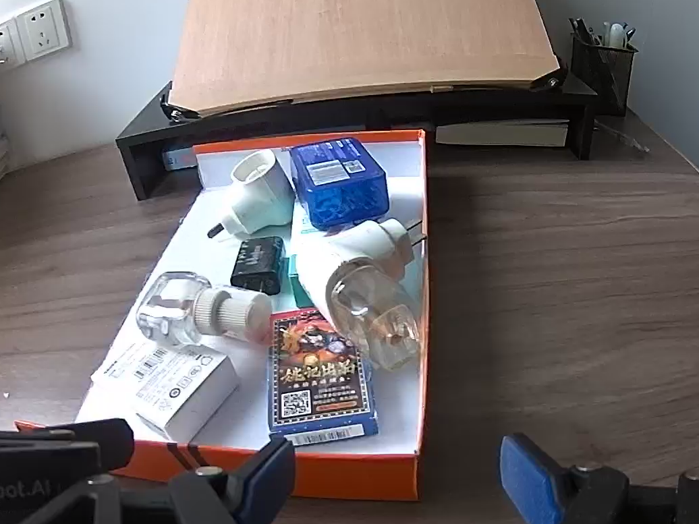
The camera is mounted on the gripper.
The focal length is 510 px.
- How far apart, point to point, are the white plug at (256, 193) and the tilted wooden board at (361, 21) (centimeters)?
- Somewhere around 23.6 cm.
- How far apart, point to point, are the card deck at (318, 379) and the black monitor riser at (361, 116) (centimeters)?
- Somewhere around 29.7 cm.
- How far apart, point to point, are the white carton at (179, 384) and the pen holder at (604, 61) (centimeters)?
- Somewhere around 60.8 cm.
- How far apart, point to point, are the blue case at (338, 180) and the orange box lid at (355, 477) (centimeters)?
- Somewhere around 20.9 cm.
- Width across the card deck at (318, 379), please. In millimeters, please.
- 54 mm
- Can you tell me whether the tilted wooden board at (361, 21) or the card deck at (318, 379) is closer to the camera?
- It's the card deck.
